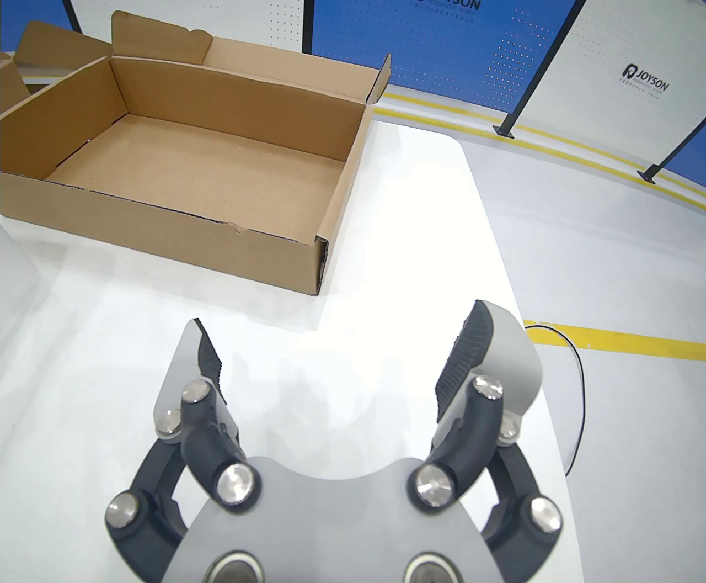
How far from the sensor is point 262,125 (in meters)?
0.325

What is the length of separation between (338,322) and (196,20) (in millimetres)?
2368

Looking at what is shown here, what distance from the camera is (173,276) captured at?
0.218 m

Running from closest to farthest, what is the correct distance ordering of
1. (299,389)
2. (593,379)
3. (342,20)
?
1. (299,389)
2. (593,379)
3. (342,20)

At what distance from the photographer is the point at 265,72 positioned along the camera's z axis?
1.453 ft

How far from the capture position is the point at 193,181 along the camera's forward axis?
0.914 ft

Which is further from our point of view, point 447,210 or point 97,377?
point 447,210

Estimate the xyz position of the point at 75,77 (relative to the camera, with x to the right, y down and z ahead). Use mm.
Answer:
(-283, -222, 243)

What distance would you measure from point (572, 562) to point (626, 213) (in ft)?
8.080

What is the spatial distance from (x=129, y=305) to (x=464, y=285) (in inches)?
11.67

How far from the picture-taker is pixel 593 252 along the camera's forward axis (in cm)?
137.7

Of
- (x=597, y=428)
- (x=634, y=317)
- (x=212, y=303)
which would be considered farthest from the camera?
(x=634, y=317)

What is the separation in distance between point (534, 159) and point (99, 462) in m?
2.548

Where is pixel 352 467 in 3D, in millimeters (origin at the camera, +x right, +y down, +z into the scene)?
(4, 114, 165)

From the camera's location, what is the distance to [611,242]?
146.3 cm

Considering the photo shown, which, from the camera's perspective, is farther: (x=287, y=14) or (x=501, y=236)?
(x=287, y=14)

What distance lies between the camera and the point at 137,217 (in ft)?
0.639

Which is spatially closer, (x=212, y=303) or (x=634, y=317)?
(x=212, y=303)

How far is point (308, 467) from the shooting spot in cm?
16.2

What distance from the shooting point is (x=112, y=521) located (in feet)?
0.188

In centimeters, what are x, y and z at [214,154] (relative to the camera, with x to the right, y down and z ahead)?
(-15.8, -16.0, 31.0)

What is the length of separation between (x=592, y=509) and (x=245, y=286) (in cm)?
115.0

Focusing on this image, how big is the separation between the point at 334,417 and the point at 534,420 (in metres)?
0.163
